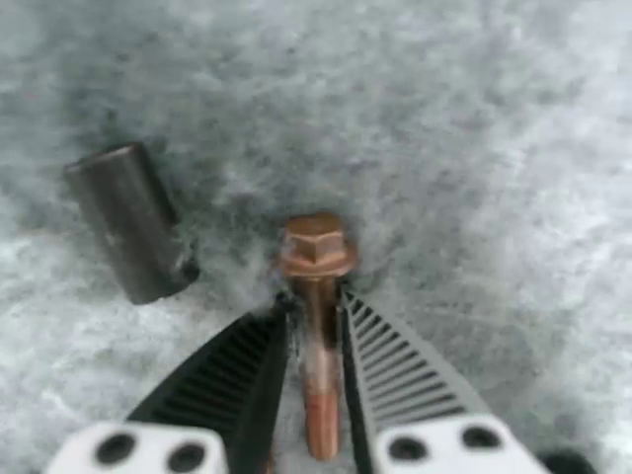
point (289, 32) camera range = 8.4 cm.
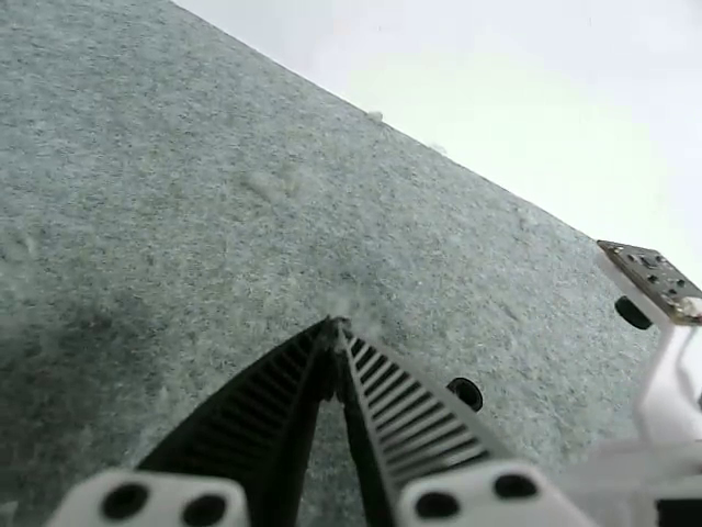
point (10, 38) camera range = 29.9 cm.
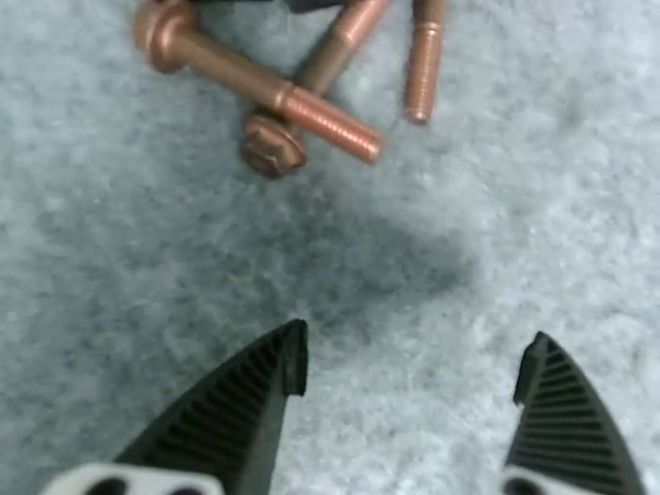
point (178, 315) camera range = 12.5 cm.
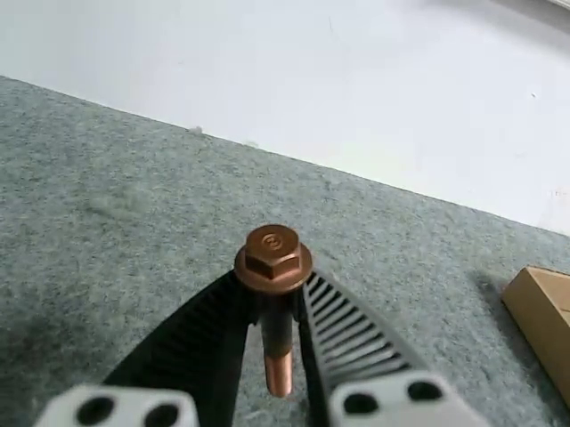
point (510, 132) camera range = 46.7 cm.
